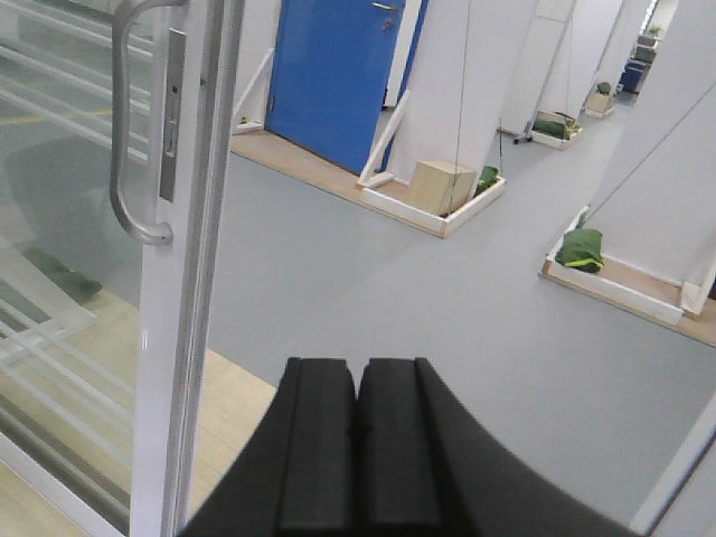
ok so the point at (527, 262) and the point at (167, 77), which one is further away from the camera in this shot
the point at (527, 262)
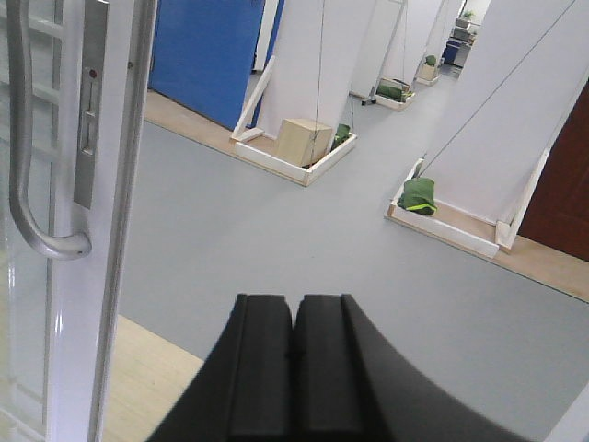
ok so the point at (253, 244) and the point at (207, 158), which one is further away from the camera in this shot
the point at (207, 158)
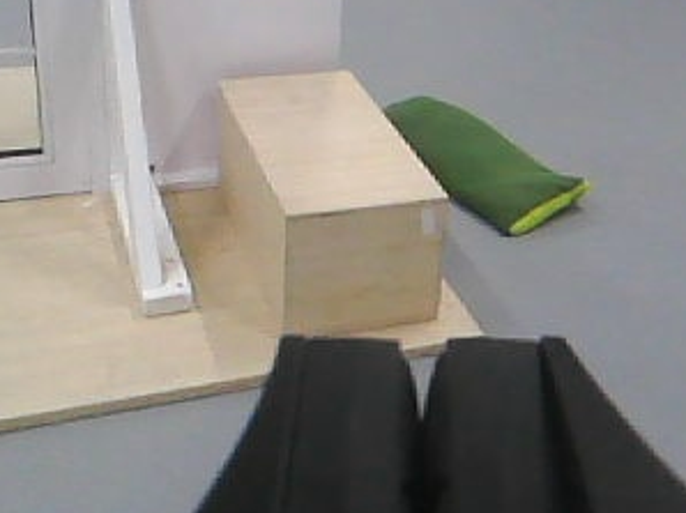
ok so the point at (364, 366) and the point at (47, 201), which one is further away from the camera in this shot
the point at (47, 201)
